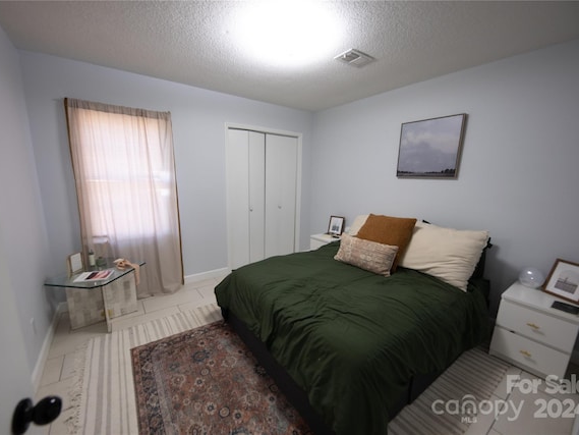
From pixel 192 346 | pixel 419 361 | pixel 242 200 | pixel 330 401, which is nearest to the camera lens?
pixel 330 401

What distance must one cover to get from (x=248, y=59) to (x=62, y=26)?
4.25 feet

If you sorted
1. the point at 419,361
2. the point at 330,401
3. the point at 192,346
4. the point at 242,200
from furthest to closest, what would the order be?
the point at 242,200 → the point at 192,346 → the point at 419,361 → the point at 330,401

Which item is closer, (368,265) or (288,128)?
(368,265)

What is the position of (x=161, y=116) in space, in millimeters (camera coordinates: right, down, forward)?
(-1359, -1066, 2575)

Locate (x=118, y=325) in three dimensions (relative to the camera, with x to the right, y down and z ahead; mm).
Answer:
(-1565, 986, 2218)

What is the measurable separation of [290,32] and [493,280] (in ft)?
8.75

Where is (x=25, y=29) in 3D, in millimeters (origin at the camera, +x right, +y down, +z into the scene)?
(-1847, -1318, 1689)

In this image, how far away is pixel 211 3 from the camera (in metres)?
1.45

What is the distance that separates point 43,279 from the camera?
2.04 metres

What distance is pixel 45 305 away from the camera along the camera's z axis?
2.02 meters

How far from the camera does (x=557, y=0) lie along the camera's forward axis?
1394 millimetres

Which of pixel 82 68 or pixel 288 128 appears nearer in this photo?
pixel 82 68

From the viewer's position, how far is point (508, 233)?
2135 mm

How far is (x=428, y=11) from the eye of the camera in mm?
1509

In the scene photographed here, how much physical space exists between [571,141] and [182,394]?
321 centimetres

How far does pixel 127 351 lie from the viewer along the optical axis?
1906mm

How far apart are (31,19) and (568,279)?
4137mm

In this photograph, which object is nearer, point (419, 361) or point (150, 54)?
point (419, 361)

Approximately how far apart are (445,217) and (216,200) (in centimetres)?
262

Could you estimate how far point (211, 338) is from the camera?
2.07m

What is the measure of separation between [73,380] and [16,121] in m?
1.92

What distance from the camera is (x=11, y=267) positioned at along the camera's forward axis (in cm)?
147
